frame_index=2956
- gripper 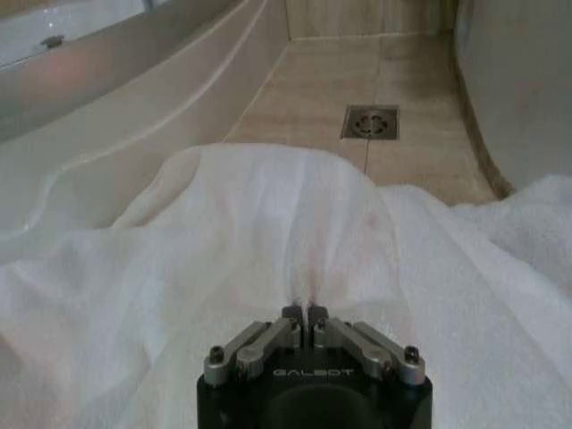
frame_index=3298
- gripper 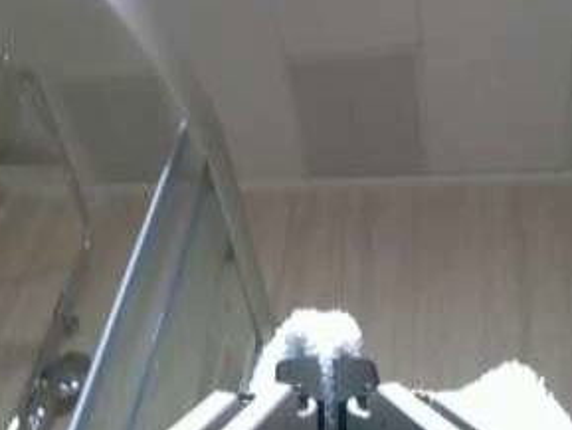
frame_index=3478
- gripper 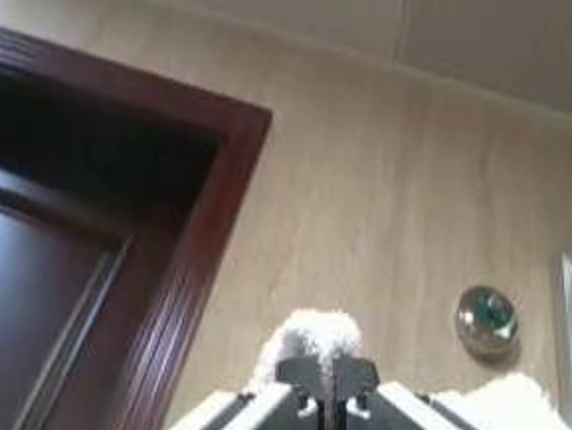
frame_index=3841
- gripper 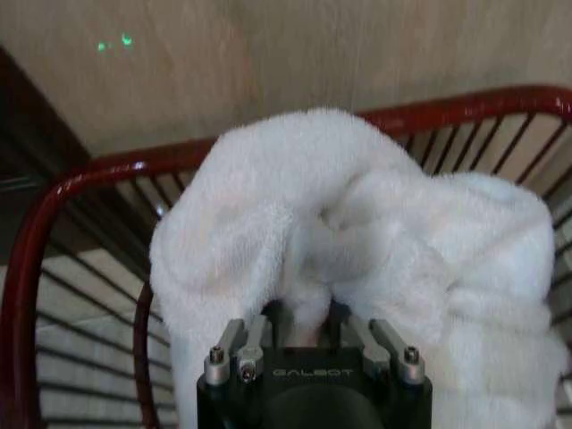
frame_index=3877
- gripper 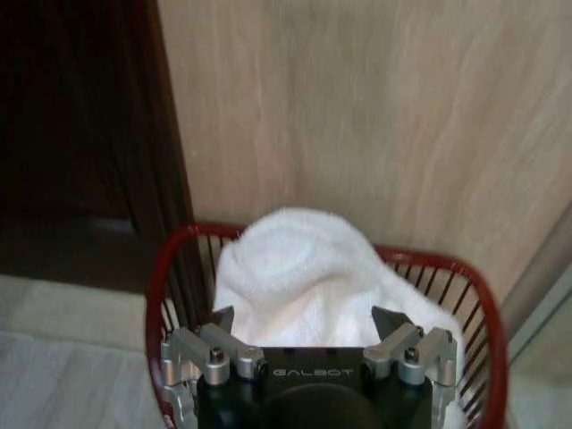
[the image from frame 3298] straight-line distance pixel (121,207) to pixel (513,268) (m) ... 0.96
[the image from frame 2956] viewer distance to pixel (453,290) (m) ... 0.23
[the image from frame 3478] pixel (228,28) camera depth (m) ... 1.37
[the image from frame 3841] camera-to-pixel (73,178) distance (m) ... 0.23
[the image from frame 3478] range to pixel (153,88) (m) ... 1.19
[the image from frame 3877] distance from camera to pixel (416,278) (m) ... 0.38
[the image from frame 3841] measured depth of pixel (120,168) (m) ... 0.23
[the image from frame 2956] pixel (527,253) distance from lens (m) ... 0.27
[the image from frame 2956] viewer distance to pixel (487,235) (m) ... 0.29
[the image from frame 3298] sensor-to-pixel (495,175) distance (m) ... 1.46
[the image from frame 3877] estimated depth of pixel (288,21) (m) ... 0.26
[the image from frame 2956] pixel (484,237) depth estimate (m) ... 0.29
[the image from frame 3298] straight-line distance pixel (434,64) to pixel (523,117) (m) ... 0.21
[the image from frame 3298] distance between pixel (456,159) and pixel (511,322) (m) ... 0.32
